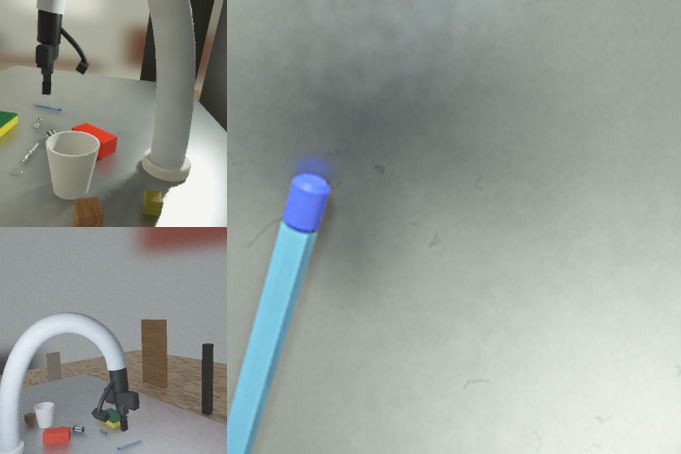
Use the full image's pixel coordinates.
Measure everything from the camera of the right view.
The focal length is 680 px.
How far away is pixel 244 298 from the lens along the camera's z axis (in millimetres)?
135

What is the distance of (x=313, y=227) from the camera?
124 mm

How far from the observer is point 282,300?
12.9 cm

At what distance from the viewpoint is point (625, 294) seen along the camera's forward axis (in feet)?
0.476

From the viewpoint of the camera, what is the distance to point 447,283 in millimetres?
139

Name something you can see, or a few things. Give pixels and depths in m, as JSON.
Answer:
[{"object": "pencil", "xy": [268, 338], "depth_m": 0.132}]

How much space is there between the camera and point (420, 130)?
0.410ft
